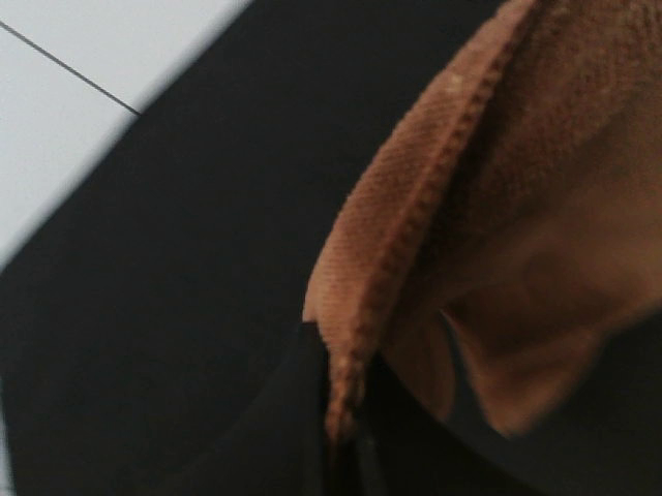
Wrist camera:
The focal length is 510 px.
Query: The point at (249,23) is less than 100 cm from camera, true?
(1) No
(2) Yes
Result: (2)
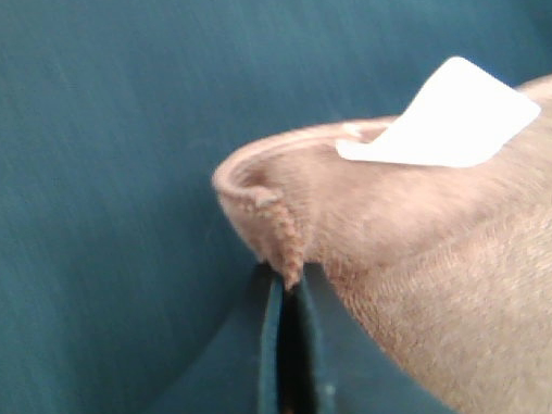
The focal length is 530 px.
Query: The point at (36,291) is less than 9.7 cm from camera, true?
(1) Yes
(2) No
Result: (2)
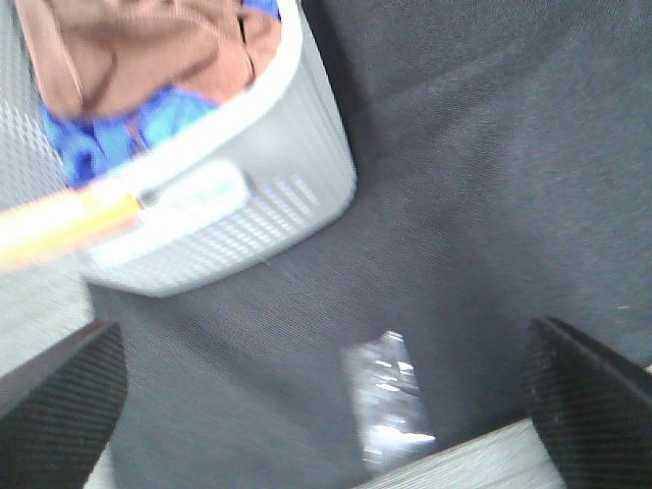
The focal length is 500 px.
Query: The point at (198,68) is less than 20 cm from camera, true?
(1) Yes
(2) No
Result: (2)
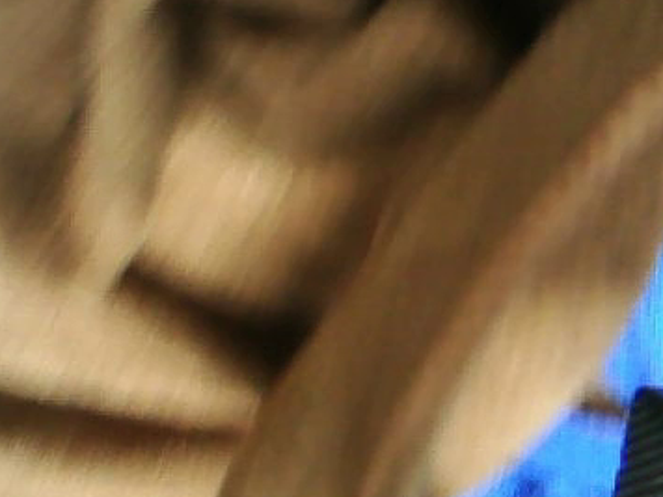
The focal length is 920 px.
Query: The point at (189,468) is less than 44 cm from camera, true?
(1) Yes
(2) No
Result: (1)
